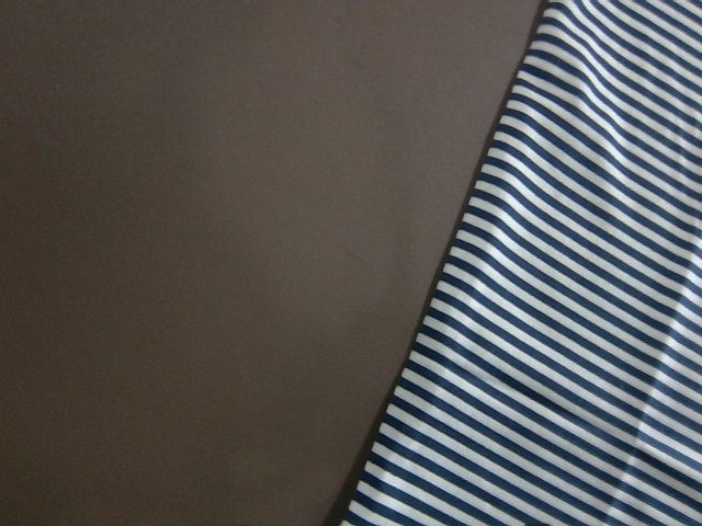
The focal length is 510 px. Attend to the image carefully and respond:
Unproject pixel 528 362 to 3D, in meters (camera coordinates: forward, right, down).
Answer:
(0.176, 0.061, 0.033)

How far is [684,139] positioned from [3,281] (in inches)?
9.55

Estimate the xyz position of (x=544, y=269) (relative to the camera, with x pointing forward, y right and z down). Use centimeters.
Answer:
(18.0, 6.8, 0.1)

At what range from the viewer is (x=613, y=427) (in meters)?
0.179

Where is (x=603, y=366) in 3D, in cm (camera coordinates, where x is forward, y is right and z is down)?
(18.0, 8.9, 3.6)

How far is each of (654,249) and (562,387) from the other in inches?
2.44

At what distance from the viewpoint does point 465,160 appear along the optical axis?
0.180m

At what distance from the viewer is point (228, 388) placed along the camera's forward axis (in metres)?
0.164

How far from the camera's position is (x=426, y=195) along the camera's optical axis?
177 millimetres

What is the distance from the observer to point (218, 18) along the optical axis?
173 millimetres

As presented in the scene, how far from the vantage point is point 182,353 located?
0.163 m

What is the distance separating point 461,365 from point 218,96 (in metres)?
0.121

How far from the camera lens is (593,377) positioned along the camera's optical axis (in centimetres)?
17.9

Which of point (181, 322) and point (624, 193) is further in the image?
point (624, 193)

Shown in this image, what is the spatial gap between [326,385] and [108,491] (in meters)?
0.074

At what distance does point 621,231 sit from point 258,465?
0.151 m

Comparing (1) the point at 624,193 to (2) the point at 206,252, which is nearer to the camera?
(2) the point at 206,252

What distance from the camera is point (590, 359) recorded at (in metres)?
0.180

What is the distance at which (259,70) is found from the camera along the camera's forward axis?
0.173 m

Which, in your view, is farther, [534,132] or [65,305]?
[534,132]

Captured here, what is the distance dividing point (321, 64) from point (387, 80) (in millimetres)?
23
